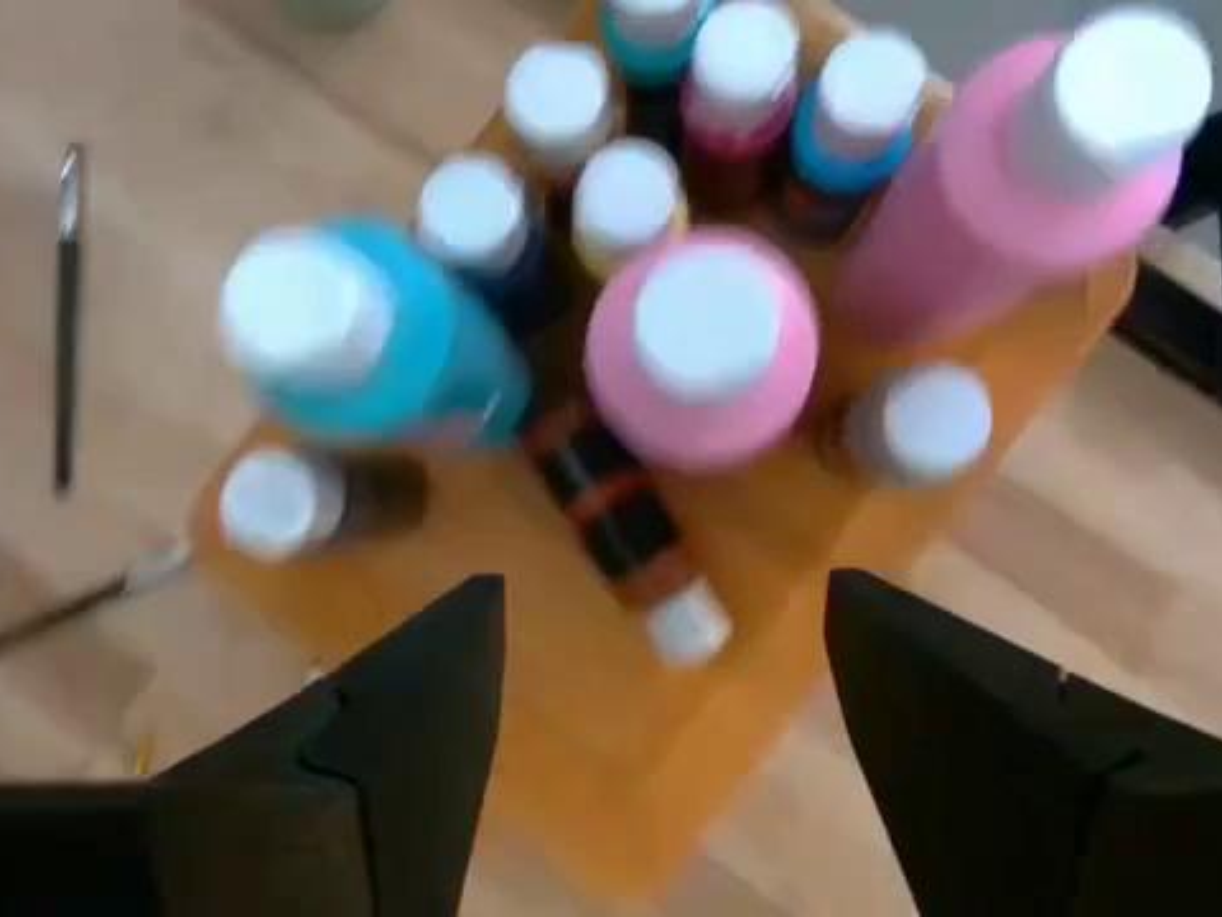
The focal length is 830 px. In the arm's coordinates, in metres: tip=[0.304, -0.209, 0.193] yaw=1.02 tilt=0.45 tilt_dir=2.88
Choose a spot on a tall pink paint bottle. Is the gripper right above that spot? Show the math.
Tall pink paint bottle: pixel (1029, 192)
Going straight down, the gripper lands at: (708, 546)
Error right in the image ≈ 0.068 m
Error up in the image ≈ 0.077 m
Image right, in the arm's axes = (cos(yaw), sin(yaw)) = (cos(1.02), sin(1.02)) = (0.523, 0.852)
Image up, in the arm's axes = (-sin(yaw), cos(yaw)) = (-0.852, 0.523)
Move = error right · image right + error up · image up = 0.068 · (0.523, 0.852) + 0.077 · (-0.852, 0.523) = (-0.030, 0.098) m
Goal = tip + move = (0.304, -0.209) + (-0.030, 0.098) = (0.274, -0.111) m
Distance to move = √((-0.030)² + 0.098²) = 0.102 m
Lined up (within 0.02 m)? 0.102 ≥ 0.02, so no
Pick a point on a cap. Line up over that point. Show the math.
Cap: pixel (1113, 105)
Going straight down, the gripper lands at: (708, 546)
Error right in the image ≈ 0.074 m
Error up in the image ≈ 0.084 m
Image right, in the arm's axes = (cos(yaw), sin(yaw)) = (cos(1.02), sin(1.02)) = (0.523, 0.852)
Image up, in the arm's axes = (-sin(yaw), cos(yaw)) = (-0.852, 0.523)
Move = error right · image right + error up · image up = 0.074 · (0.523, 0.852) + 0.084 · (-0.852, 0.523) = (-0.033, 0.107) m
Goal = tip + move = (0.304, -0.209) + (-0.033, 0.107) = (0.271, -0.102) m
Distance to move = √((-0.033)² + 0.107²) = 0.112 m
Lined up already (within 0.02 m)? 0.112 ≥ 0.02, so no
